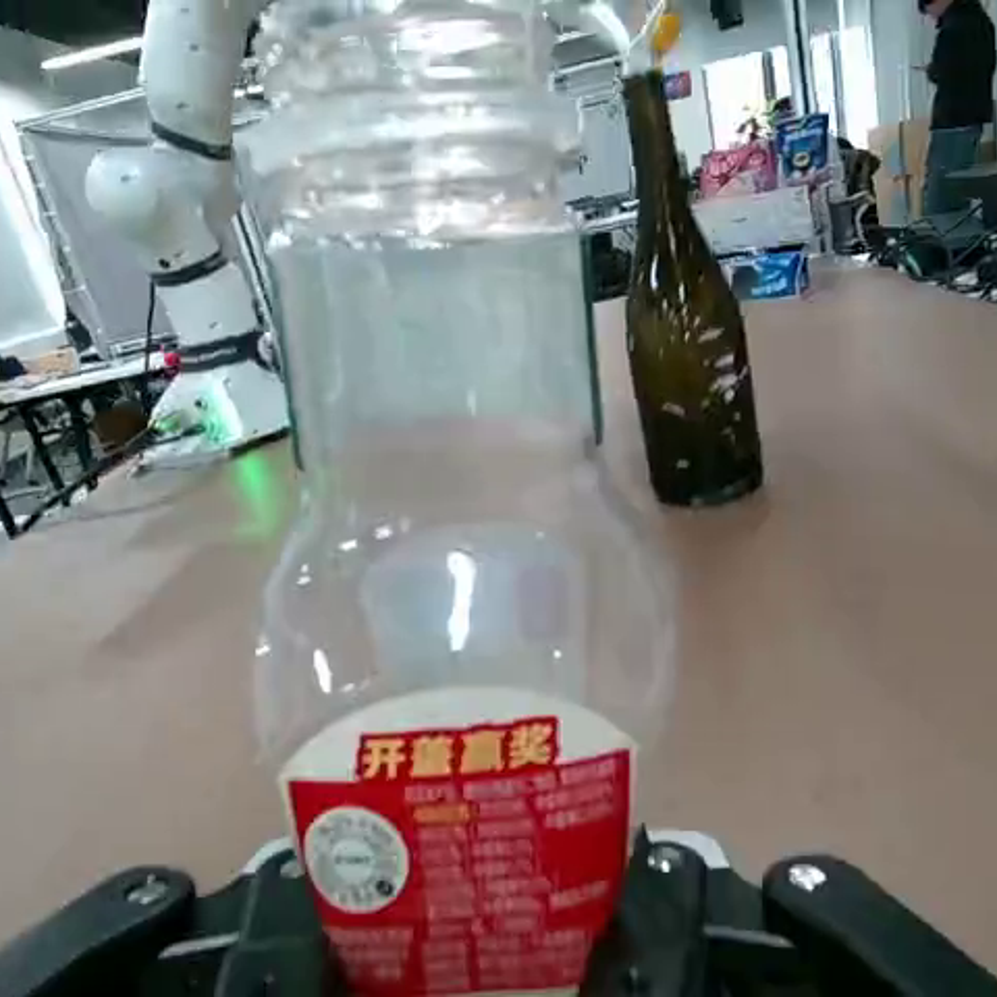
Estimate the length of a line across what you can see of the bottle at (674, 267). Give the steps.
Real size ≈ 29.4 cm
Opposite edges: (645, 72), (711, 506)
Size in the image = √((711 − 645)² + (506 − 72)²) = 439 px
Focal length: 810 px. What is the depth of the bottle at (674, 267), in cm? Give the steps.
Depth = focal length × real size ÷ size in the image = 810 × 29.4 ÷ 439 = 54.2 cm
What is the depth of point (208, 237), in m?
1.030
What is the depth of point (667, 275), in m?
0.549
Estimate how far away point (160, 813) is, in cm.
38.6
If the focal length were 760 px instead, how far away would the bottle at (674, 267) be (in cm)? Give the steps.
Depth = focal length × real size ÷ size in the image = 760 × 29.4 ÷ 439 = 50.9 cm
